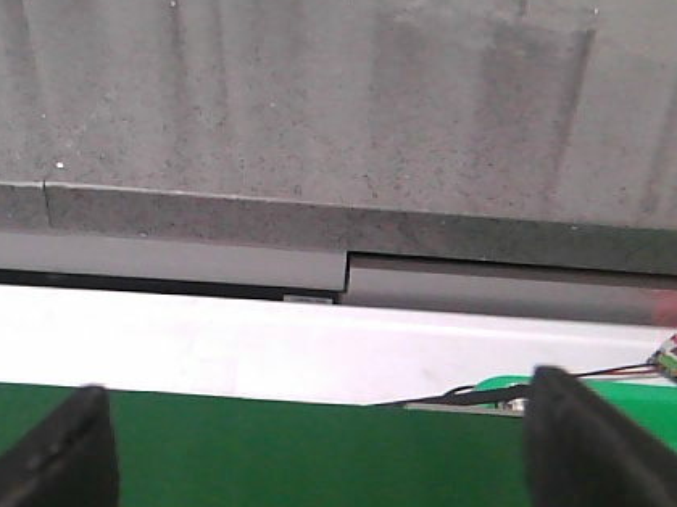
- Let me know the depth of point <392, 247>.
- Approximately 566 mm.
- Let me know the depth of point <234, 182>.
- Approximately 565 mm.
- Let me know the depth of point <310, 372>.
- Approximately 546 mm.
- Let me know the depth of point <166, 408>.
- Approximately 422 mm.
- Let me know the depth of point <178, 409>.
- Approximately 422 mm.
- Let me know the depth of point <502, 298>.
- Approximately 603 mm.
